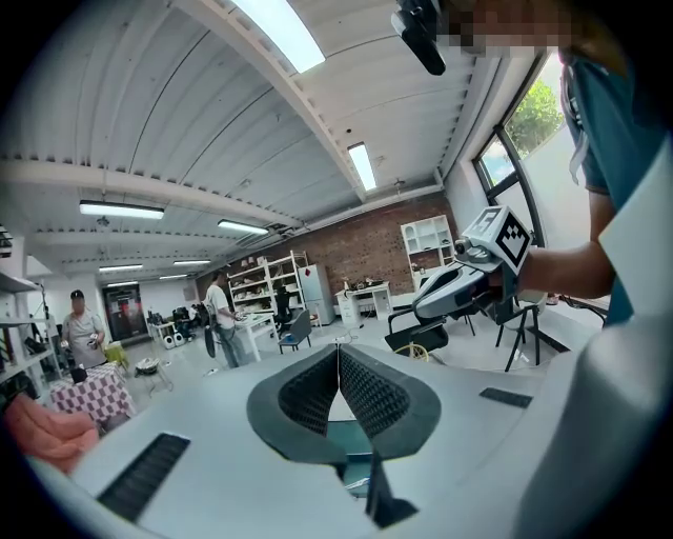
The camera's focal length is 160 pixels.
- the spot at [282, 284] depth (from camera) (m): 7.27
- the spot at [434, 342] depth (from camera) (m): 2.07
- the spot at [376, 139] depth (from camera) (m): 3.14
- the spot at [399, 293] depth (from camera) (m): 6.35
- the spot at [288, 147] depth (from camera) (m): 2.82
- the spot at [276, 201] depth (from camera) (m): 4.92
